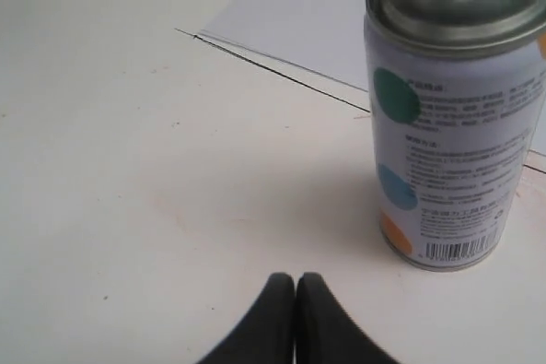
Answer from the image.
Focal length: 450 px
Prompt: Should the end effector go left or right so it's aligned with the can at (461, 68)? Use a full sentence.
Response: In this image, the can at (461, 68) sits on the gripper's right.

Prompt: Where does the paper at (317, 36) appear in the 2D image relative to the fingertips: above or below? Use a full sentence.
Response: In the 2D image, the paper at (317, 36) is above the fingertips.

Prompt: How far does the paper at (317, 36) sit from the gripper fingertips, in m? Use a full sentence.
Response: Measured from the fingertips, the paper at (317, 36) is 0.282 m away.

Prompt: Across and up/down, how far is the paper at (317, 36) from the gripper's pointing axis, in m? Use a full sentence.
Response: It's 0.024 m right and 0.071 m up in the gripper's frame.

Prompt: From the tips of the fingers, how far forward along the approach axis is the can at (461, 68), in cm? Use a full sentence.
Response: The approach-axis offset between the TCP and the can at (461, 68) is 3.0 cm.

